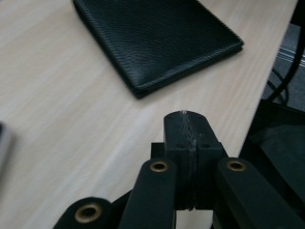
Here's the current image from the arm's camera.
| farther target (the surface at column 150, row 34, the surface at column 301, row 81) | surface at column 301, row 81 |
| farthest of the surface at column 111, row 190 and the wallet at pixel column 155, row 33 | wallet at pixel column 155, row 33 |
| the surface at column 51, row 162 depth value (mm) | 133 |
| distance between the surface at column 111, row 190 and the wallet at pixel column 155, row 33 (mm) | 124 |
